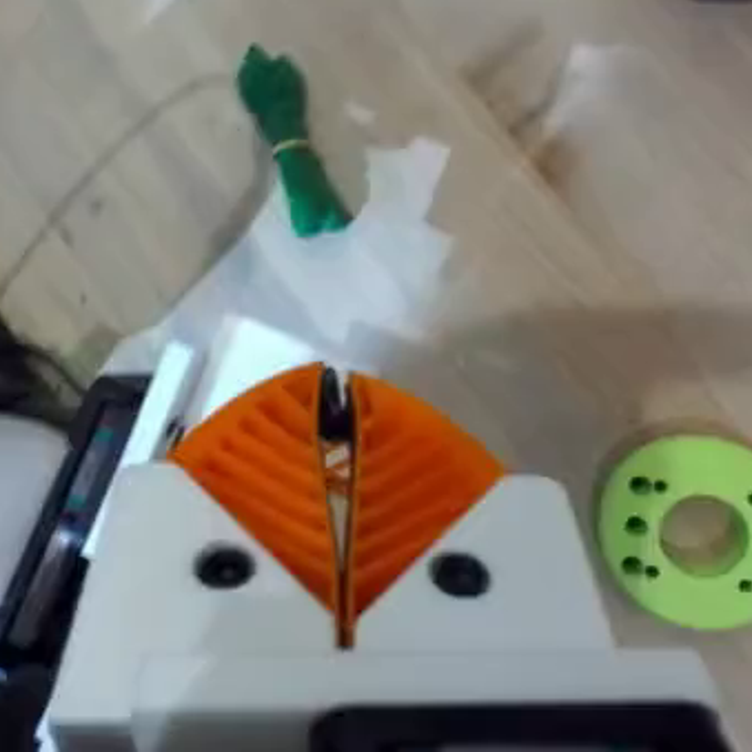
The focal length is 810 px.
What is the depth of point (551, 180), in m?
0.401
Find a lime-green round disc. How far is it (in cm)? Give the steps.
Pixel: (679, 466)
Endpoints: (703, 435), (703, 628)
Size in pixels = 628 - 435 = 193 px
Real size ~ 8.9 cm
Distance = focal length * real size / size in pixels = 810 * 8.9 / 193 = 37.4 cm
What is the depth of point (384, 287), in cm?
42.2
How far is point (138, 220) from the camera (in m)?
0.454
